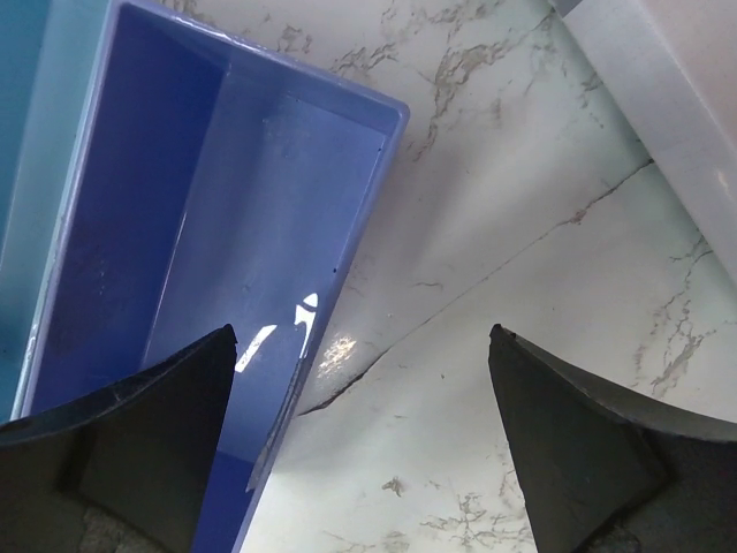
To be level with the purple-blue tray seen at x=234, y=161, the gripper must still advance 3 inches.
In the left-right direction, the purple-blue tray is displaced from the claw by 2 inches to the left.
